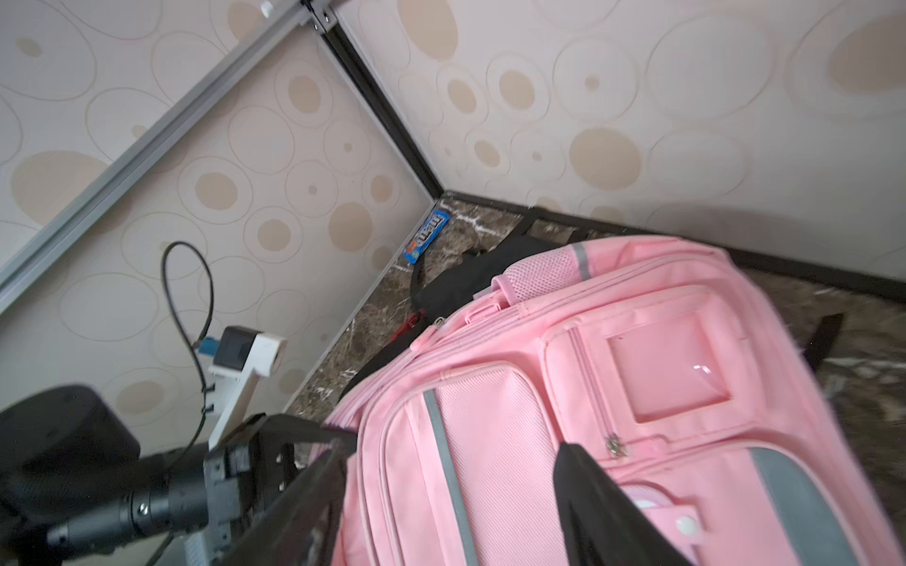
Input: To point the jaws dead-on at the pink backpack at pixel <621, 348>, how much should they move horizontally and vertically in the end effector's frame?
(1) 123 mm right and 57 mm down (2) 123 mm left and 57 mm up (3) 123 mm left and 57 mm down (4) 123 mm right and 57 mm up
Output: 1
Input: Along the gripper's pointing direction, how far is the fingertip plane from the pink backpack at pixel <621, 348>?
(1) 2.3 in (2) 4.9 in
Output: 2
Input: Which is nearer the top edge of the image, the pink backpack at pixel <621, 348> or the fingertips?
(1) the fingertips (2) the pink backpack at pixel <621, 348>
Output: 2
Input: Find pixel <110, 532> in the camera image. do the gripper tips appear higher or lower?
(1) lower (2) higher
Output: 2
